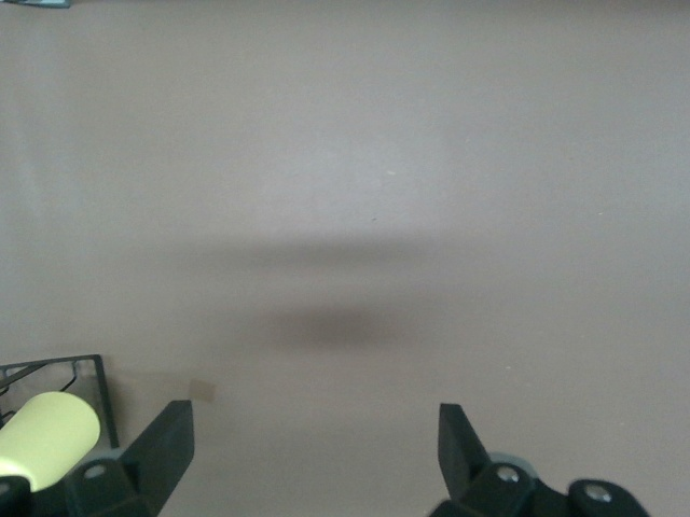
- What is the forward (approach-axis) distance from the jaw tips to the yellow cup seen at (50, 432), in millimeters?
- 199mm along the approach axis.
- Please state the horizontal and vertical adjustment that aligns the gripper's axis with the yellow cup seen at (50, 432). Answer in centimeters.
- It's 25.6cm to the left and 11.9cm down in the gripper's frame.
